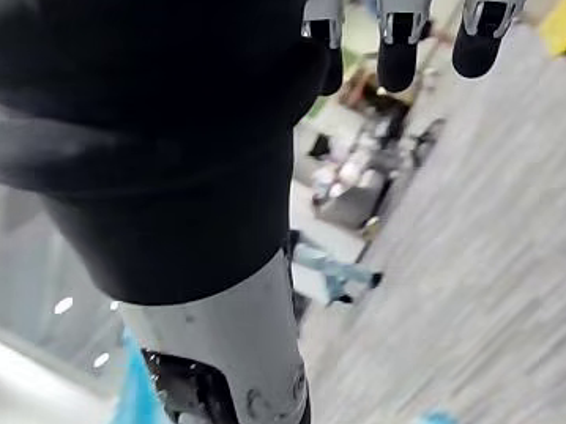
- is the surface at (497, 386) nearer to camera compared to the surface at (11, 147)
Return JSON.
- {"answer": false}
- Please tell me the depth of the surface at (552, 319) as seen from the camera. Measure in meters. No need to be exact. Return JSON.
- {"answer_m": 1.4}
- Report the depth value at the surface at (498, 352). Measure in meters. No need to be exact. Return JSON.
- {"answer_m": 1.6}
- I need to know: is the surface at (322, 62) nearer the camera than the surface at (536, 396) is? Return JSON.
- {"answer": true}
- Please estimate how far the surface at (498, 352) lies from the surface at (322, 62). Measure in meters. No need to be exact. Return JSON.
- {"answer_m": 1.7}
